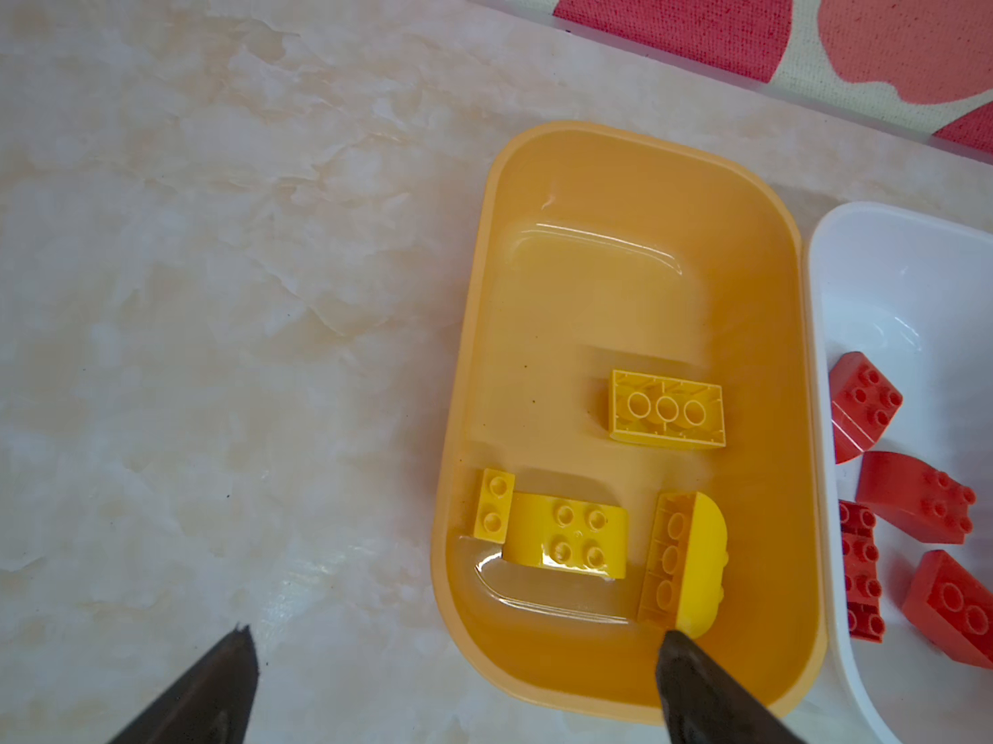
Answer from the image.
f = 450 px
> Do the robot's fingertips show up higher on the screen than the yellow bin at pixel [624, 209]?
No.
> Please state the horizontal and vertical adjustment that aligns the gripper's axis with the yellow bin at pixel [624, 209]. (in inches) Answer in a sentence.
4.0 in right and 2.3 in up should do it.
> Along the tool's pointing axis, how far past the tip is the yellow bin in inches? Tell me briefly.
About 8.6 in, forward only.
